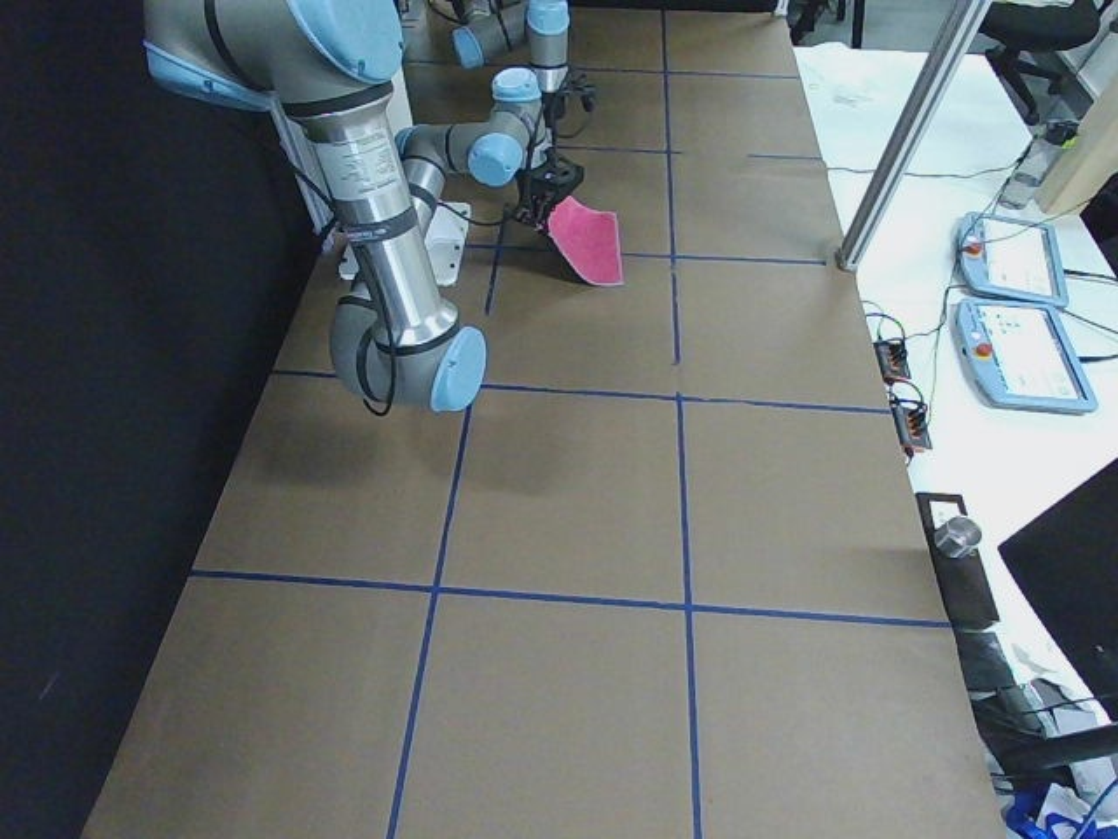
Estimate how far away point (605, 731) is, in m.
0.908
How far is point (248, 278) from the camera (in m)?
1.341
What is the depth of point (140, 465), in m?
1.033
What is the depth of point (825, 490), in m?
1.126
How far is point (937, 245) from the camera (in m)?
1.642
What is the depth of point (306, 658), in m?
0.963
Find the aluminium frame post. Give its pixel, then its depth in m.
(893, 175), 1.233 m
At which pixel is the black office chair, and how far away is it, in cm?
(1035, 77), 344.0 cm
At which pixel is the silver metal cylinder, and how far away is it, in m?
(956, 537), 1.081 m
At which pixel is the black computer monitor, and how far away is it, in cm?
(1062, 561), 88.9 cm
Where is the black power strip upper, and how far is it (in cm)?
(891, 353), 138.1 cm
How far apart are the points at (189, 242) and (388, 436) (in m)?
0.470
